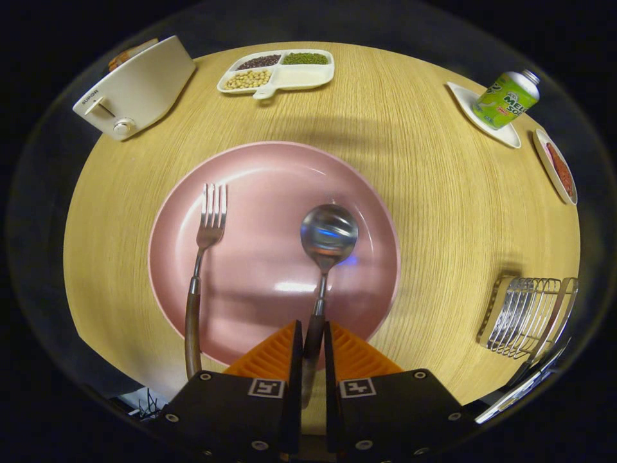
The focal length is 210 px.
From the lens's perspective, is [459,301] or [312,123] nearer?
[459,301]

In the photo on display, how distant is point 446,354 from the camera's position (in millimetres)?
149

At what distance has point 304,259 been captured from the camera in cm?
16.7

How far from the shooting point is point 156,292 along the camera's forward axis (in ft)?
0.47

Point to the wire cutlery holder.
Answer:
(524, 316)

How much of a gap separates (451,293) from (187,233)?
0.26 metres

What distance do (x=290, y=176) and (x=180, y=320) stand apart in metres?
0.18

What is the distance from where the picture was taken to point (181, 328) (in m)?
0.14

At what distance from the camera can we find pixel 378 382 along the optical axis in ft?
0.19

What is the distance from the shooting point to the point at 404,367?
0.15 metres

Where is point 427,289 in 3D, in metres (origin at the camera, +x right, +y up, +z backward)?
(0.108, -0.059, -0.164)

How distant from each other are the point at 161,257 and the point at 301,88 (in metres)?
0.26

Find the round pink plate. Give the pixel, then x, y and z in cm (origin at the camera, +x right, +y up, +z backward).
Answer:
(257, 283), at (-4.2, -4.9, -16.6)

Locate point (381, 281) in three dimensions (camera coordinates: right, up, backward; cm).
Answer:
(5.5, -4.4, -14.9)

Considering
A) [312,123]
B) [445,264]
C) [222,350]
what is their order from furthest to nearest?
[312,123]
[445,264]
[222,350]

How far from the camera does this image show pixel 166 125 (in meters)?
0.21

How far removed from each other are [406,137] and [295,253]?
184 mm

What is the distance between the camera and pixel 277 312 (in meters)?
0.16

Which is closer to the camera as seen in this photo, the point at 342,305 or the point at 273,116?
the point at 342,305
